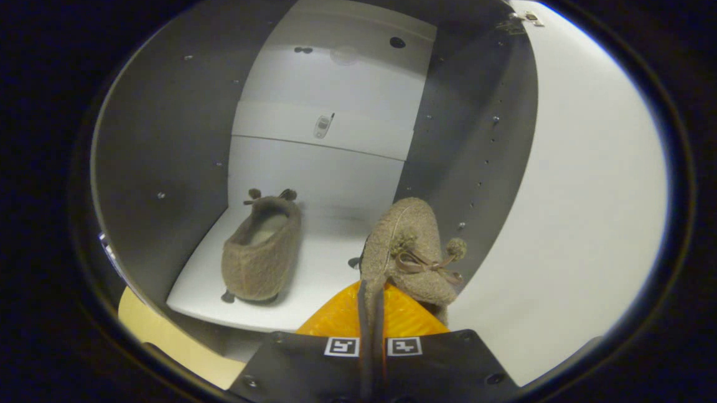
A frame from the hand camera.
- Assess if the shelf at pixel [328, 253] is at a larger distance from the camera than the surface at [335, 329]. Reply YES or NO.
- YES
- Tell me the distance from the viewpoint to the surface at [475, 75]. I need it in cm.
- 21.1 centimeters
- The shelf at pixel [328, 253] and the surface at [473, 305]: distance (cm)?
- 21.3 centimeters
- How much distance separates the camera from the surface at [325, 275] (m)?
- 0.239 meters
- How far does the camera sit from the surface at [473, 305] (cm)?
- 17.5 centimeters
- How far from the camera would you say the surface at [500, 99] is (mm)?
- 172 millimeters
